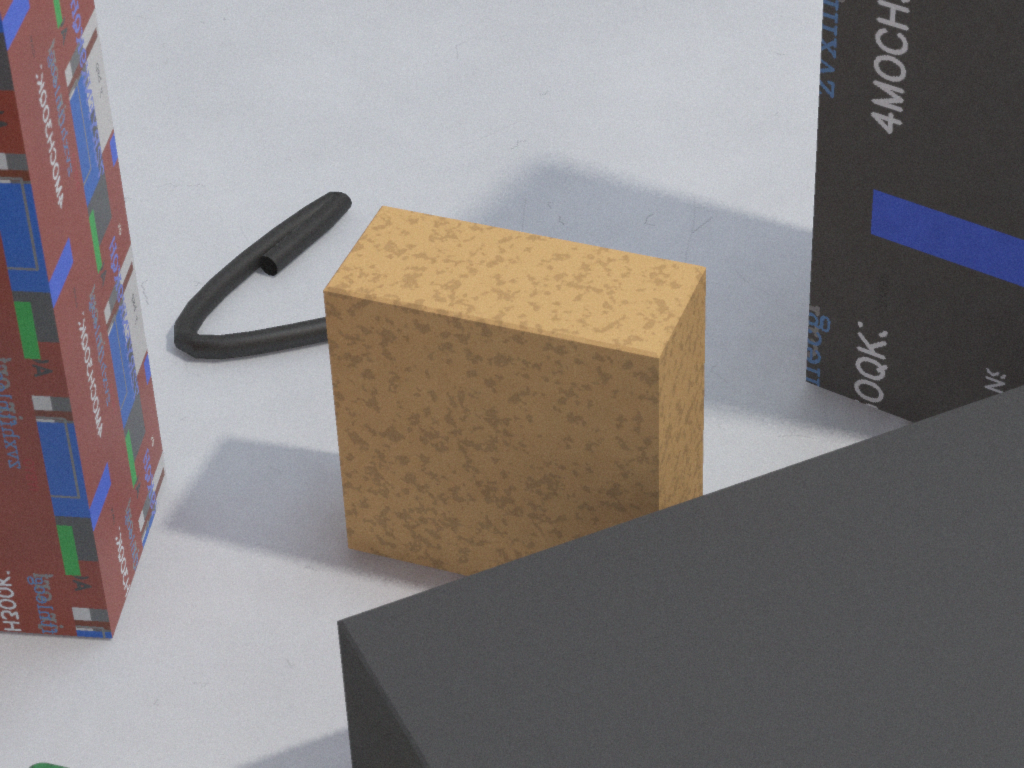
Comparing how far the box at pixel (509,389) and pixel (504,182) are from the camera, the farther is pixel (504,182).
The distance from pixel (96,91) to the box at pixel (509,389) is 11 cm.
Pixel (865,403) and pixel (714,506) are 11 cm apart.
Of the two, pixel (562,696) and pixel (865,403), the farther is pixel (865,403).
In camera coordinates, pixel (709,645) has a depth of 56 cm.
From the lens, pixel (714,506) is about 59 cm away.
